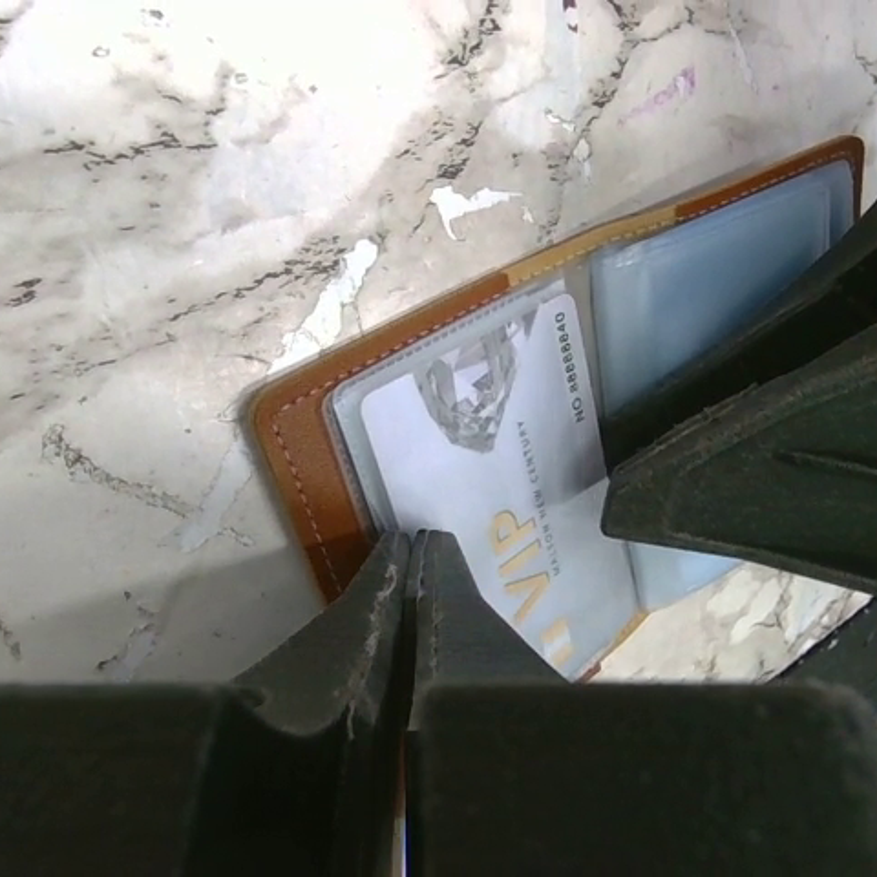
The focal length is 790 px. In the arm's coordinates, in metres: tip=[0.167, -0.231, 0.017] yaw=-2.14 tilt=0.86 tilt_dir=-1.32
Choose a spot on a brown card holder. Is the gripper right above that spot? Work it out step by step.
Brown card holder: at (335, 534)
Spot straight below the gripper: (396, 535)
Offset right in the image ≈ -0.015 m
Offset up in the image ≈ 0.006 m
Image right, in the arm's axes = (cos(yaw), sin(yaw)) = (cos(-2.14), sin(-2.14)) = (-0.539, -0.842)
Image up, in the arm's axes = (-sin(yaw), cos(yaw)) = (0.842, -0.539)
Move = offset right * image right + offset up * image up = -0.015 * (-0.539, -0.842) + 0.006 * (0.842, -0.539) = (0.013, 0.009) m
Target = tip + move = (0.167, -0.231) + (0.013, 0.009) = (0.180, -0.222) m
Distance to move = sqrt(0.013^2 + 0.009^2) = 0.016 m
Lined up (within 0.02 m)? 0.016 < 0.02, so yes
